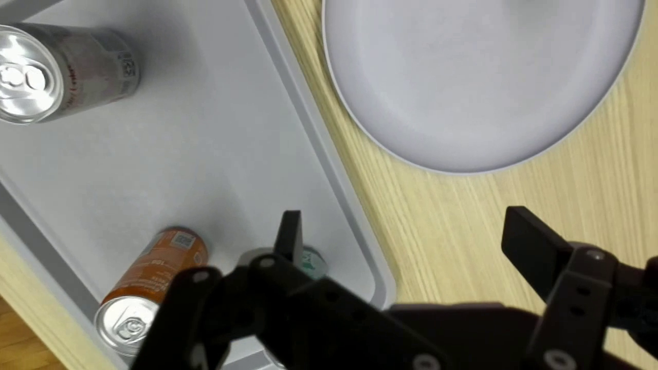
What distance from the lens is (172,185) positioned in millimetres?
346

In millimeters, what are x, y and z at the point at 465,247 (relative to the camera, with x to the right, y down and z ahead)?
(139, 71, 393)

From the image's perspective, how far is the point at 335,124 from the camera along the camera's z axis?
340 mm

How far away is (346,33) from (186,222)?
226 millimetres

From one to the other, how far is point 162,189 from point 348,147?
0.580ft

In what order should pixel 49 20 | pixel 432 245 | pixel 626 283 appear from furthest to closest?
pixel 432 245, pixel 49 20, pixel 626 283

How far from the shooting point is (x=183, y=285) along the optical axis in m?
0.101

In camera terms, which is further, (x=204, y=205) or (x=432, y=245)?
(x=432, y=245)

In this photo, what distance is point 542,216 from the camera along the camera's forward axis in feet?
1.267

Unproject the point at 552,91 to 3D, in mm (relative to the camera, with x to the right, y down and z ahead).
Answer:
(198, -80, 339)

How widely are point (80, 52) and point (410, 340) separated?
0.840ft

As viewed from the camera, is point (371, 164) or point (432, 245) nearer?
point (371, 164)

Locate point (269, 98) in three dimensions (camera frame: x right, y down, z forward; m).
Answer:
(-0.055, -0.071, 0.325)

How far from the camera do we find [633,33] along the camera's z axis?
1.048 ft

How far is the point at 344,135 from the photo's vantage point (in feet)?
1.130

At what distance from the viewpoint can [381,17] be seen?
30.8 cm

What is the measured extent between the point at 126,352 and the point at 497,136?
0.359m

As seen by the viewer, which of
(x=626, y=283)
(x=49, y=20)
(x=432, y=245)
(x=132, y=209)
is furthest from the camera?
(x=432, y=245)

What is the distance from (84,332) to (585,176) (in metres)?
0.524

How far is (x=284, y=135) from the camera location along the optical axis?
0.337m

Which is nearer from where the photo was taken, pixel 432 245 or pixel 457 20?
pixel 457 20

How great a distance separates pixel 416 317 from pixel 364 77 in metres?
0.262

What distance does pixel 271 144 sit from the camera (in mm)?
339
